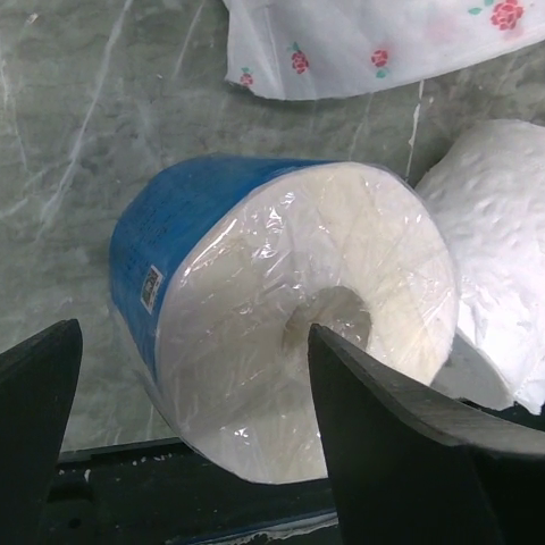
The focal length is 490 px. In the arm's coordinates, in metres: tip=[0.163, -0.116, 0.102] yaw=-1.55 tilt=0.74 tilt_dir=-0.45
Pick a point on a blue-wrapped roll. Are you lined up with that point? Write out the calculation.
Blue-wrapped roll: pixel (278, 318)
Going straight down, the gripper lands at: (193, 332)
Offset right in the picture ≈ 0.025 m
Offset up in the picture ≈ 0.003 m
Picture right, in the arm's axes = (cos(yaw), sin(yaw)) = (cos(-1.55), sin(-1.55)) = (0.021, -1.000)
Picture up, in the arm's axes = (-sin(yaw), cos(yaw)) = (1.000, 0.021)
Move = offset right × picture right + offset up × picture up = 0.025 × (0.021, -1.000) + 0.003 × (1.000, 0.021) = (0.004, -0.025) m
Goal = tip + move = (0.163, -0.116) + (0.004, -0.025) = (0.167, -0.141) m
Length of the move = √(0.004² + (-0.025)²) = 0.025 m
Lined up (within 0.02 m)? 0.025 ≥ 0.02, so no
